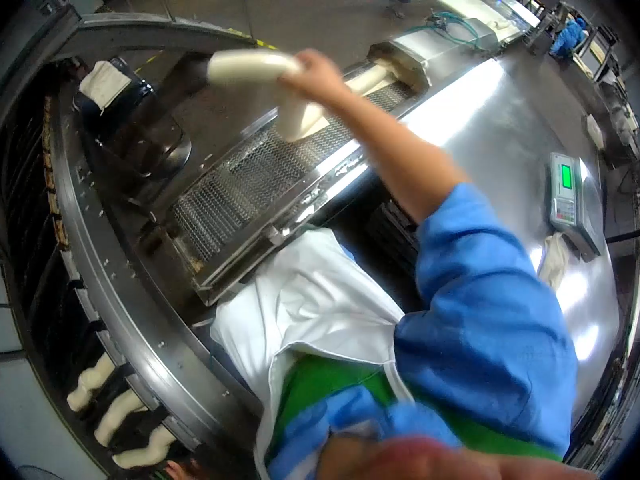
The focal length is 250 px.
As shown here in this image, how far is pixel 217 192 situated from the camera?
49.1 centimetres

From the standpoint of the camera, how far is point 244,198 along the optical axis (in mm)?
492

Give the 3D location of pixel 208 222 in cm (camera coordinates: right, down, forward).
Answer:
(-23.3, -3.8, 47.8)

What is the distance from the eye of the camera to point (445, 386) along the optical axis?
145mm

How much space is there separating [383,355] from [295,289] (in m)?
0.360

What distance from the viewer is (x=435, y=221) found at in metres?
0.233

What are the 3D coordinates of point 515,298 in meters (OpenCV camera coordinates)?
(0.158, 0.047, 0.147)

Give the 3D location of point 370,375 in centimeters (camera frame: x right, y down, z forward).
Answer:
(5.4, 14.1, 22.5)

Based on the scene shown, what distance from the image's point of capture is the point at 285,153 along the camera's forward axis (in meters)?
0.510

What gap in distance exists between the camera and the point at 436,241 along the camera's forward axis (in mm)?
230

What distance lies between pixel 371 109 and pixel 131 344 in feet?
1.956

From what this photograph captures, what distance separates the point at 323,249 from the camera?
0.593 meters

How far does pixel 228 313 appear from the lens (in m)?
0.586

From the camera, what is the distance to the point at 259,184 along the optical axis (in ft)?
1.632
